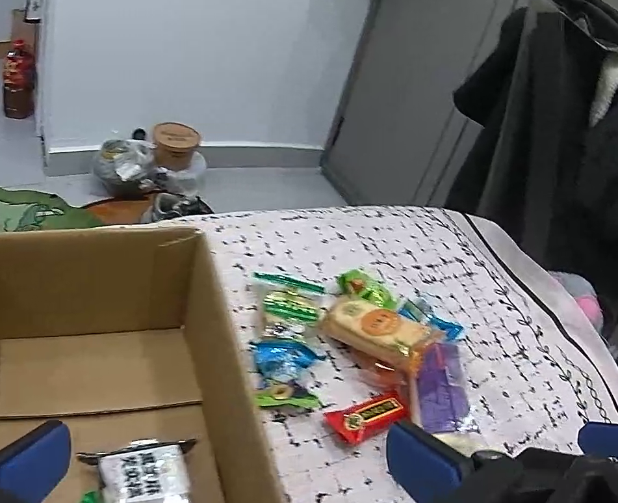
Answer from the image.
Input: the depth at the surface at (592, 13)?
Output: Approximately 55.9 centimeters.
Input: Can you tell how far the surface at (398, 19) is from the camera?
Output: Approximately 133.1 centimeters.
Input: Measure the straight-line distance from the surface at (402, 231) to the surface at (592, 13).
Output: Approximately 46.1 centimeters.
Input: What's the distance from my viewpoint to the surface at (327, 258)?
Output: Approximately 48.2 centimeters.
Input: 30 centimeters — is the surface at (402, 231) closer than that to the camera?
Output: No.
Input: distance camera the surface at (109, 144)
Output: Approximately 118.7 centimeters.
